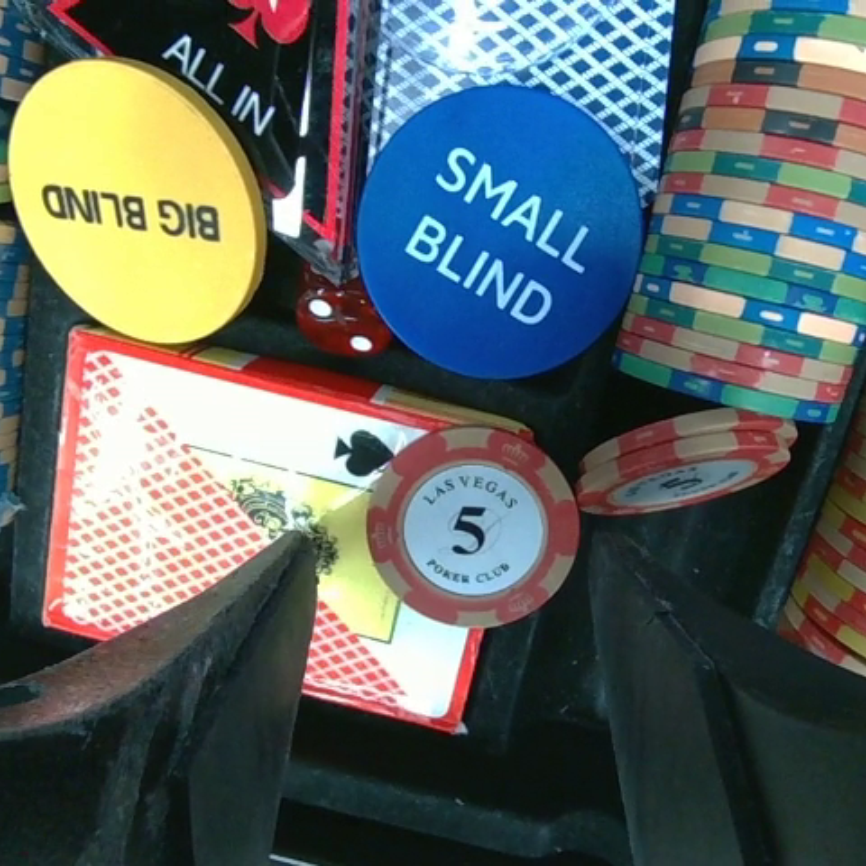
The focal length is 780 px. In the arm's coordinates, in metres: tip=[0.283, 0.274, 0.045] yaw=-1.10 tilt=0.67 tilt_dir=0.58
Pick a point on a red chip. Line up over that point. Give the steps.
Red chip: at (473, 527)
Where the gripper would land: (456, 545)
Error right in the picture ≈ 0.004 m
Error up in the picture ≈ 0.005 m
Picture right, in the arm's axes = (cos(yaw), sin(yaw)) = (cos(-1.10), sin(-1.10)) = (0.454, -0.891)
Picture up, in the arm's axes = (-sin(yaw), cos(yaw)) = (0.891, 0.454)
Move = error right * picture right + error up * picture up = 0.004 * (0.454, -0.891) + 0.005 * (0.891, 0.454) = (0.006, -0.001) m
Goal = tip + move = (0.283, 0.274) + (0.006, -0.001) = (0.289, 0.273) m
Length of the move = sqrt(0.006^2 + (-0.001)^2) = 0.006 m
Lined up to begin with (within 0.02 m)? 0.006 < 0.02, so yes
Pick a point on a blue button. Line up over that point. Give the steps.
Blue button: at (500, 206)
Where the gripper would land: (456, 545)
Error right in the picture ≈ 0.008 m
Error up in the picture ≈ 0.061 m
Picture right, in the arm's axes = (cos(yaw), sin(yaw)) = (cos(-1.10), sin(-1.10)) = (0.454, -0.891)
Picture up, in the arm's axes = (-sin(yaw), cos(yaw)) = (0.891, 0.454)
Move = error right * picture right + error up * picture up = 0.008 * (0.454, -0.891) + 0.061 * (0.891, 0.454) = (0.058, 0.021) m
Goal = tip + move = (0.283, 0.274) + (0.058, 0.021) = (0.341, 0.295) m
Length of the move = sqrt(0.058^2 + 0.021^2) = 0.062 m
Lined up to begin with (within 0.02 m)? 0.062 >= 0.02, so no
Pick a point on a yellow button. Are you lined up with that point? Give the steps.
Yellow button: at (139, 202)
Where the gripper would land: (456, 545)
Error right in the picture ≈ -0.053 m
Error up in the picture ≈ 0.062 m
Picture right, in the arm's axes = (cos(yaw), sin(yaw)) = (cos(-1.10), sin(-1.10)) = (0.454, -0.891)
Picture up, in the arm's axes = (-sin(yaw), cos(yaw)) = (0.891, 0.454)
Move = error right * picture right + error up * picture up = -0.053 * (0.454, -0.891) + 0.062 * (0.891, 0.454) = (0.031, 0.075) m
Goal = tip + move = (0.283, 0.274) + (0.031, 0.075) = (0.314, 0.349) m
Length of the move = sqrt(0.031^2 + 0.075^2) = 0.081 m
Lined up (within 0.02 m)? 0.081 >= 0.02, so no
